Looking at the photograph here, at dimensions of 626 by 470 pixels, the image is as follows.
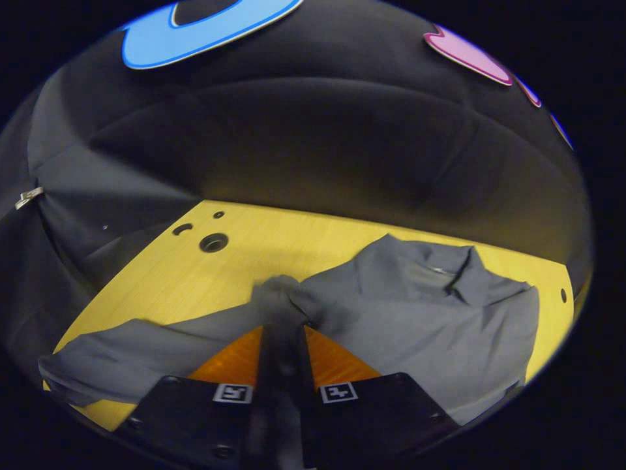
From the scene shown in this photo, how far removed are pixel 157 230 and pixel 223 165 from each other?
0.24 m

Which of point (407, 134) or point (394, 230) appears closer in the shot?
point (407, 134)

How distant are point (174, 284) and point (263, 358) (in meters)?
0.24

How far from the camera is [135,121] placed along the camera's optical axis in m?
0.18

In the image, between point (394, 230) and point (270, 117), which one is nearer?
point (270, 117)

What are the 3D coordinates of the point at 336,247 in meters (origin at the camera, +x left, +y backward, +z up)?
(-0.038, -0.329, -0.021)

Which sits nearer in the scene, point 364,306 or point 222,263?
point 364,306

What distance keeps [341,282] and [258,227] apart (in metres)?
0.19

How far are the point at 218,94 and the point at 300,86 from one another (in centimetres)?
11.3

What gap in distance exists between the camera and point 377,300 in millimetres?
233

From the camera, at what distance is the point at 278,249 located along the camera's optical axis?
0.33 metres

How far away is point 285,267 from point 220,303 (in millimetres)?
109

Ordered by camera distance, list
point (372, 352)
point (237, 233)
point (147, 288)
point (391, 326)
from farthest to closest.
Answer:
point (237, 233) > point (147, 288) > point (391, 326) > point (372, 352)

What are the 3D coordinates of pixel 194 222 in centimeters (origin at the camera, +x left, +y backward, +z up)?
(24.7, -39.0, 3.2)

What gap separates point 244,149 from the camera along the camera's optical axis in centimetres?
28.8

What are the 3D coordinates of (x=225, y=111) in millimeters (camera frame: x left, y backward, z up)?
(113, -227, 198)

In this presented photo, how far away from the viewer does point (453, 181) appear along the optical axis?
242 millimetres

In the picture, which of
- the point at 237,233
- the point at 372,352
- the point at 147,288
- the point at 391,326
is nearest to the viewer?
the point at 372,352

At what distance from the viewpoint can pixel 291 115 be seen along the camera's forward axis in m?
0.22

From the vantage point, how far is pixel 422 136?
202 mm

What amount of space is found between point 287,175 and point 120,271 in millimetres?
390

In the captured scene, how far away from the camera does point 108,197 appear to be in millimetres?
286

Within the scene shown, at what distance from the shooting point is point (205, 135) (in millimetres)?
254
